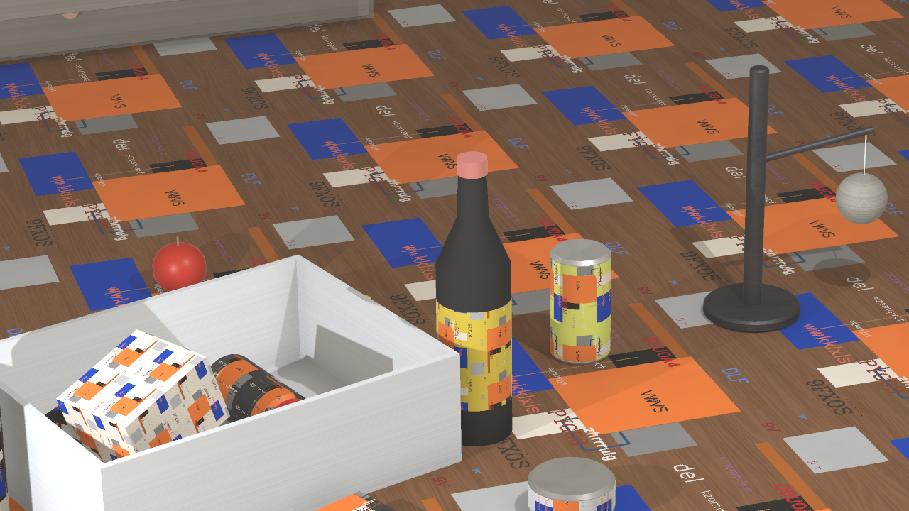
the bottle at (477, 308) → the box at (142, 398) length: 0.36 meters
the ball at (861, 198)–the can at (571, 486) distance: 0.57 meters
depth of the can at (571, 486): 2.67 meters
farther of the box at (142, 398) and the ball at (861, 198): the ball
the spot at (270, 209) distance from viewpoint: 3.39 meters
